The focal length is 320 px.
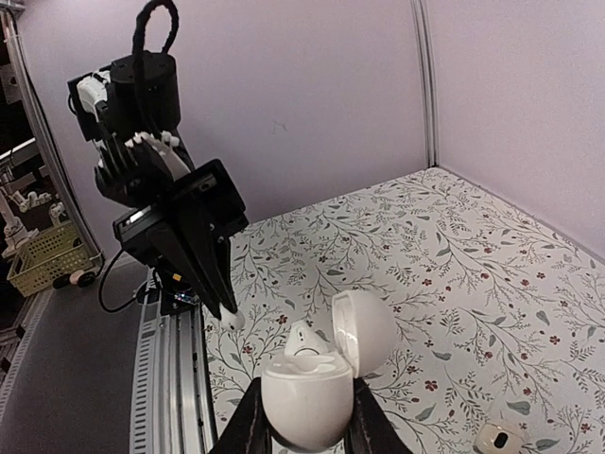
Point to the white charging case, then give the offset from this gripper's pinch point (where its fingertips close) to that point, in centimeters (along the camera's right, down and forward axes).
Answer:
(307, 402), offset (0.0, -1.1, -2.5)

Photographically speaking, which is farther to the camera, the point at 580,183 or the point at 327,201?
the point at 327,201

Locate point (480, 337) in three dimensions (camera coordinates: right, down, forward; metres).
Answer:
(0.251, 0.158, 0.391)

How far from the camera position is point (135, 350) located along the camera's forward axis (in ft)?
1.601

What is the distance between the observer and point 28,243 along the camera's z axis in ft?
2.623

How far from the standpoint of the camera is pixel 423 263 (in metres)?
0.554

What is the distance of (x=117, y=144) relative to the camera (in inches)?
5.82

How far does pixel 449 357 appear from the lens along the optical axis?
0.380 m

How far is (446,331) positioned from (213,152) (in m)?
0.644

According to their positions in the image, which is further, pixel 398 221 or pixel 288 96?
pixel 288 96

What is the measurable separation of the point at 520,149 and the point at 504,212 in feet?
0.485

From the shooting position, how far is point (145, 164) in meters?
0.164

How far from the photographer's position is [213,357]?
460 mm

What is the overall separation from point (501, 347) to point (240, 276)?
0.481 m

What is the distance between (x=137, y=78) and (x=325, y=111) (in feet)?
2.143

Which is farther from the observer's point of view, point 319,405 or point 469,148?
point 469,148

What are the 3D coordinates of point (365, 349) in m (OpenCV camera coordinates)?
(0.016, 0.032, 0.079)

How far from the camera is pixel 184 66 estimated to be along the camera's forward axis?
0.650 metres
